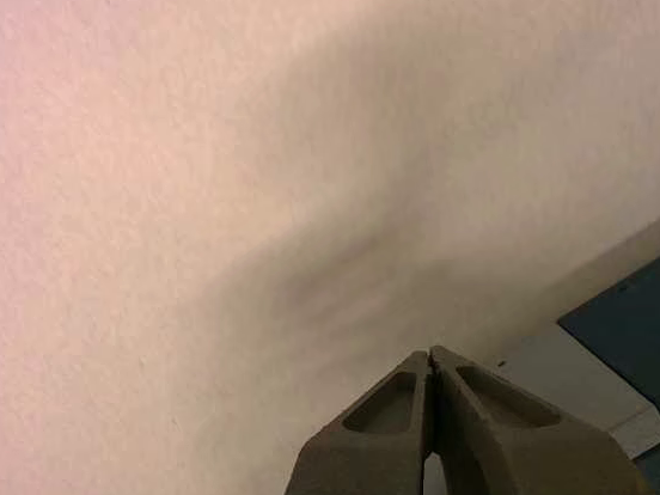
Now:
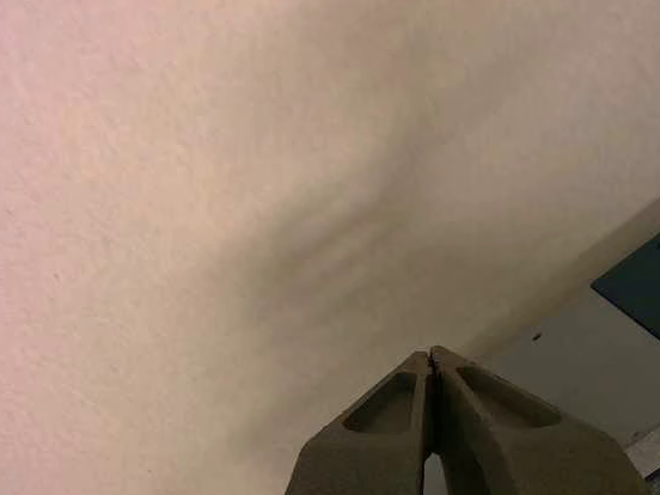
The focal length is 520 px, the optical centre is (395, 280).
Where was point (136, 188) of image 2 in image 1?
[248, 350]
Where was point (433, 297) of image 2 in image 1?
hidden
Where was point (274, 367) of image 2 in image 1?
out of view
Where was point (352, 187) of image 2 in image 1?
hidden
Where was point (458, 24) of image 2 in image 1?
[542, 230]
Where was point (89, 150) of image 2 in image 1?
[211, 316]
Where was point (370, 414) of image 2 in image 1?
on the gripper
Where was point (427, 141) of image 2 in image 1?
[507, 323]
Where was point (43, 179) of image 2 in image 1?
[167, 339]
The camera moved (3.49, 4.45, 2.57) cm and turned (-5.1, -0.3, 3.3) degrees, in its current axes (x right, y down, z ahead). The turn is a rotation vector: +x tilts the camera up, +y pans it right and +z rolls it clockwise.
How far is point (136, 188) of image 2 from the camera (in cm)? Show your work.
In image 1: (248, 350)
Lens distortion: small
Without the rotation = (248, 350) rotated by (5.1, 0.3, -3.3) degrees = (255, 311)
Disparity in y = 311 - 188 = 123 px
Pixels from centre = 311 - 280 = 31 px
Depth = (focal length * move down - pixels from centre * move ahead) / disparity = (520 * 4.45 - 31 * 2.57) / 123 = (2314 - 79.67) / 123 = 2234.33 / 123 = 18.2 cm
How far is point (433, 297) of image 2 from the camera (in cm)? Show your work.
In image 1: hidden, so can't triangulate
Estimated depth ~ 19.6 cm
